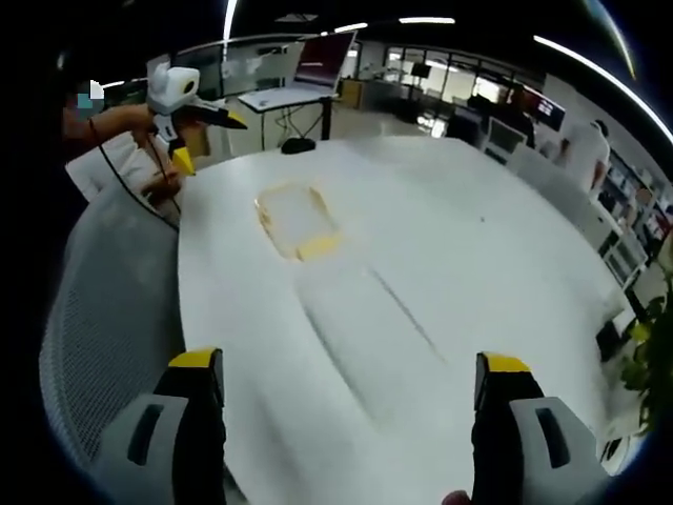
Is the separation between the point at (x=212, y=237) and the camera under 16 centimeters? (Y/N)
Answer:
N
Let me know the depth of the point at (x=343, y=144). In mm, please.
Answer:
631 millimeters
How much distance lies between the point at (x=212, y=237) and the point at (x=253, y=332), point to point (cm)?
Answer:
19.2 centimeters
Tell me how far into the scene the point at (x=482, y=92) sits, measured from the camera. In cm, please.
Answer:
279.8 centimeters
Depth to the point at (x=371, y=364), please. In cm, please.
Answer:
22.1 centimeters
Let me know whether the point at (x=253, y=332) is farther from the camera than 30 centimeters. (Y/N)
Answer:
N
